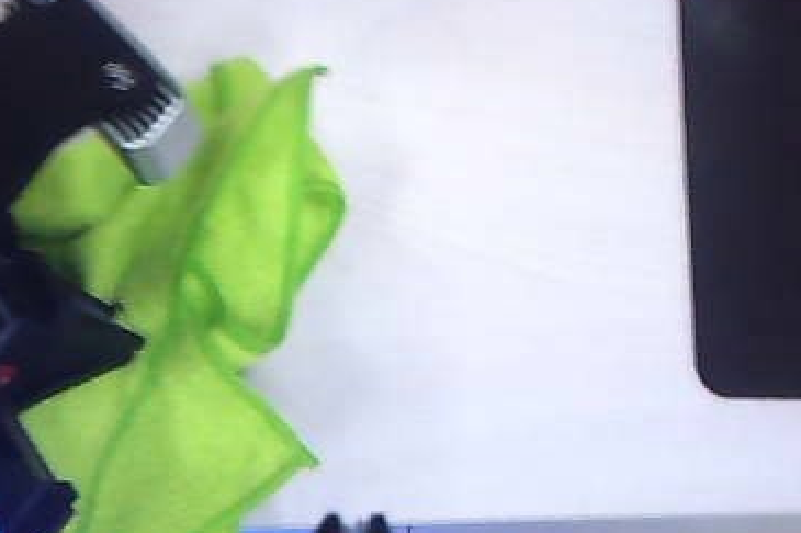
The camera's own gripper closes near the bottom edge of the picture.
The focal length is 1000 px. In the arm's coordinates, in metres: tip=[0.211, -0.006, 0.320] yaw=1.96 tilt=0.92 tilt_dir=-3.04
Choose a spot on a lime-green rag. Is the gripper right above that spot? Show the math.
Lime-green rag: pixel (172, 448)
Going straight down, the gripper lands at: (150, 478)
Error right in the image ~ 0.006 m
Error up in the image ~ 0.009 m
Image right, in the arm's axes = (cos(yaw), sin(yaw)) = (cos(1.96), sin(1.96)) = (-0.379, 0.925)
Image up, in the arm's axes = (-sin(yaw), cos(yaw)) = (-0.925, -0.379)
Move = error right * image right + error up * image up = 0.006 * (-0.379, 0.925) + 0.009 * (-0.925, -0.379) = (-0.011, 0.002) m
Target = tip + move = (0.211, -0.006) + (-0.011, 0.002) = (0.200, -0.004) m
Length of the move = sqrt((-0.011)**2 + 0.002**2) = 0.011 m
Lined up (within 0.02 m)? 0.011 < 0.02, so yes
